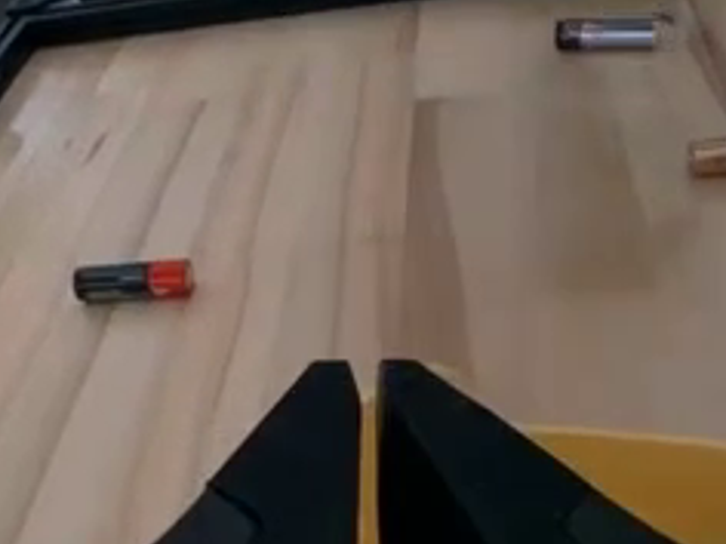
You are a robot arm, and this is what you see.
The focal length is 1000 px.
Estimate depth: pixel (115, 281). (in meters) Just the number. 0.400
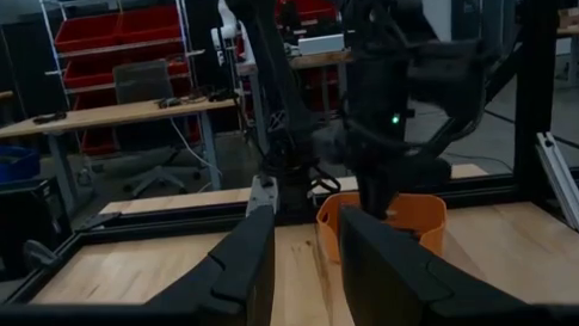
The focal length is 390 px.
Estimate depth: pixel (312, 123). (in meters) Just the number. 0.581
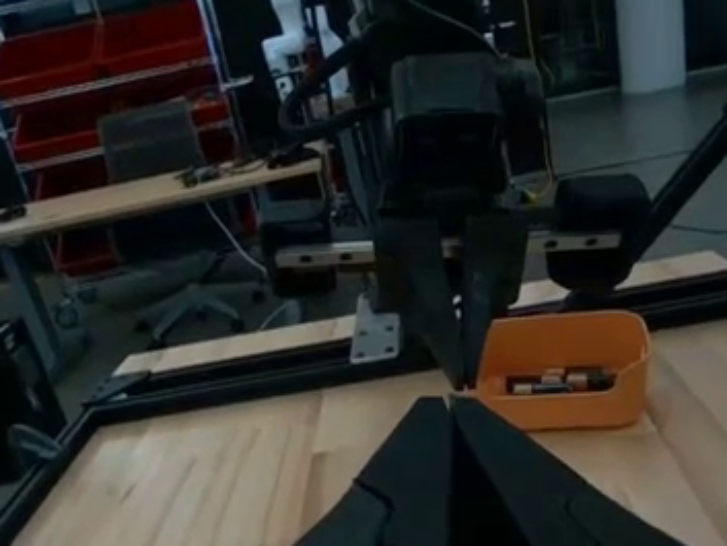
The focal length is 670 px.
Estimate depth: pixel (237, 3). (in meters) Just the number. 3.523
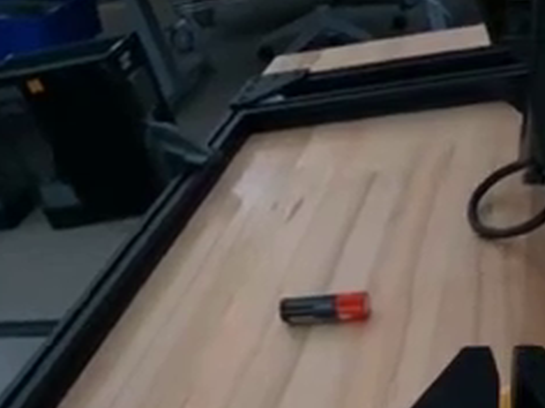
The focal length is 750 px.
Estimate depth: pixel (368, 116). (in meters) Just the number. 0.627
